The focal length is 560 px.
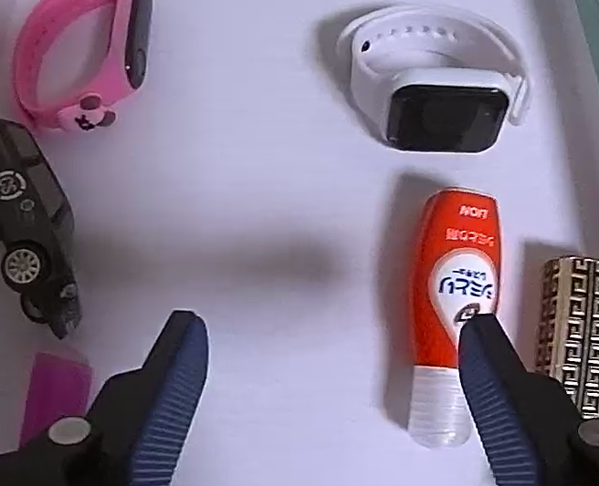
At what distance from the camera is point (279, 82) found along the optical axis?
18.9cm

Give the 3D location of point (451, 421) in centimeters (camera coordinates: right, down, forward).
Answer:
(4.3, 5.2, 15.3)

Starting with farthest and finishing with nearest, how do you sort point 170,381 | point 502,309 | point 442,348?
point 502,309, point 442,348, point 170,381

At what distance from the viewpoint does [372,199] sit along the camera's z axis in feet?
0.590

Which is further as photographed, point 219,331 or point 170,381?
point 219,331

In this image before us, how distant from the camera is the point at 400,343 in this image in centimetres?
17.0

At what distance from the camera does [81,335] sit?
0.548ft

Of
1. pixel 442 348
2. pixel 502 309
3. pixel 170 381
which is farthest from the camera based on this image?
pixel 502 309

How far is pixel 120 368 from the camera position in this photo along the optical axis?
16.5 centimetres

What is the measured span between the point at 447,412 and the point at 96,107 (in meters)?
0.143

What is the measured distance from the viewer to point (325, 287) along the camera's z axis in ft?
0.567

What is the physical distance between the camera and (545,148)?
0.187 meters

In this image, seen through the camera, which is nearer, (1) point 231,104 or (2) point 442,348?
(2) point 442,348

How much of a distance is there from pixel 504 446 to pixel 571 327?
3.34 inches

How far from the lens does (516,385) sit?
92 millimetres

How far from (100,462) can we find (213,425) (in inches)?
3.43

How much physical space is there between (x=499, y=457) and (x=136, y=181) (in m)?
0.138

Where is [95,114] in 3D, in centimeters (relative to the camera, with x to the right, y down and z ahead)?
(-6.7, -4.1, 17.2)

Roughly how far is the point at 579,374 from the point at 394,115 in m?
0.098

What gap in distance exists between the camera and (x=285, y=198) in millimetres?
179

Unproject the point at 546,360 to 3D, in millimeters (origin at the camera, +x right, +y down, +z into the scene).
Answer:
(75, 38, 159)

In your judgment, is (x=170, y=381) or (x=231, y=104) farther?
(x=231, y=104)

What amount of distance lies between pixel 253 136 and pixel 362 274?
5.8 centimetres
